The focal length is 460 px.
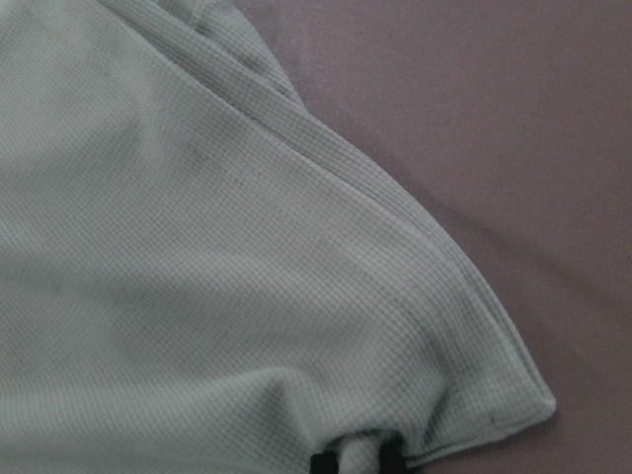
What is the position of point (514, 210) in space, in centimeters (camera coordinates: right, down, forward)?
(6.8, -0.8, 15.7)

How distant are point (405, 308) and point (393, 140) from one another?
0.064m

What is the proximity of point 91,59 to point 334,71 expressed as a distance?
0.343ft

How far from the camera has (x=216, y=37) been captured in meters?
0.183

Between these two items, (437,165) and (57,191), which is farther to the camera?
(57,191)

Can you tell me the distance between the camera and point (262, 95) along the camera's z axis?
176 mm

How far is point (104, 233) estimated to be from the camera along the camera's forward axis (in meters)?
0.181

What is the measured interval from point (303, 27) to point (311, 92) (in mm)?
28

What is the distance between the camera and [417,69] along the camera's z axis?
0.564ft

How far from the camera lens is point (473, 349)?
145 millimetres

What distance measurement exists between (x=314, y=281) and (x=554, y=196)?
87mm

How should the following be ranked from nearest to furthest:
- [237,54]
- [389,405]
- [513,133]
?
[389,405]
[513,133]
[237,54]

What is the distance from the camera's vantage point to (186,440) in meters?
0.155

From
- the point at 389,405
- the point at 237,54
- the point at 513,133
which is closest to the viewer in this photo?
the point at 389,405

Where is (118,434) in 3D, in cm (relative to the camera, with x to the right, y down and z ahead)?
(-7.1, 7.1, 16.2)

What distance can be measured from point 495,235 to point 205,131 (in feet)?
0.375

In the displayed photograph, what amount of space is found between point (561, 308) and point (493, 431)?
0.148 feet

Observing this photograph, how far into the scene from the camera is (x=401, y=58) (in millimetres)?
174

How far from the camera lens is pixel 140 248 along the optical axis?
177mm

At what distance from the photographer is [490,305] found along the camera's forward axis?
147 millimetres

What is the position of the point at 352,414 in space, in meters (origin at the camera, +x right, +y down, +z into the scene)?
(0.011, 0.056, 0.142)

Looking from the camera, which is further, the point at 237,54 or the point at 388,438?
the point at 237,54

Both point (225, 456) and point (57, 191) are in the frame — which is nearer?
point (225, 456)
